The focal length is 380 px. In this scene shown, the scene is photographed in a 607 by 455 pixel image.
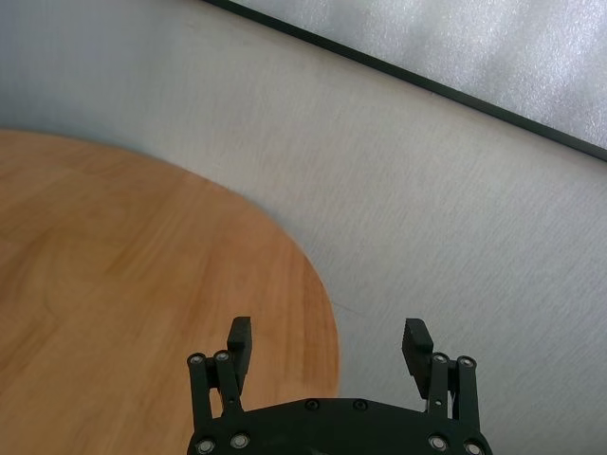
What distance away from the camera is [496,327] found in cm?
56.5

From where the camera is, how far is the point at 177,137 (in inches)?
22.83

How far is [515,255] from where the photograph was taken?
0.514m

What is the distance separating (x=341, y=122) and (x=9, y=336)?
42.0 cm

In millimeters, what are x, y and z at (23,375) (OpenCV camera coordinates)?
(-186, 97, 246)

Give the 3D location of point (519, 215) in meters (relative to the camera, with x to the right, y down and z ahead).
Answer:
(0.286, -0.019, 0.493)

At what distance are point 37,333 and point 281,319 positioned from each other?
0.202 meters

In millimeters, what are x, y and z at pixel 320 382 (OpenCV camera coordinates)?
(14, 132, 322)

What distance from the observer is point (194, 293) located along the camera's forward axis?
0.366 m

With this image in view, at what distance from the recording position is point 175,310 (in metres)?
0.340

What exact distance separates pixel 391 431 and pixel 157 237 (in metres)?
0.376

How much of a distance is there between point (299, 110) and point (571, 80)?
1.042 ft

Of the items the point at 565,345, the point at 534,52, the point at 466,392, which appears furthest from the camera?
the point at 565,345

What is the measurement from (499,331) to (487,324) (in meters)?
0.021

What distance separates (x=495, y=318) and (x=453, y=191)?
21.1 cm

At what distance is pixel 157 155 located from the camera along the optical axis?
0.601 m

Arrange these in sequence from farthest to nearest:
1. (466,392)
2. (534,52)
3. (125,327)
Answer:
(534,52) > (125,327) > (466,392)

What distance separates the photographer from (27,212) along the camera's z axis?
0.384 meters

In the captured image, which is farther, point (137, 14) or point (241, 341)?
point (137, 14)

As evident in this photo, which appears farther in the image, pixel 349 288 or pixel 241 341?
pixel 349 288

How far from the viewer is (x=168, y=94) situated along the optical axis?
55.6cm

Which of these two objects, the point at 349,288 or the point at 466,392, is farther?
the point at 349,288

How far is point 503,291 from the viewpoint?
0.540 metres
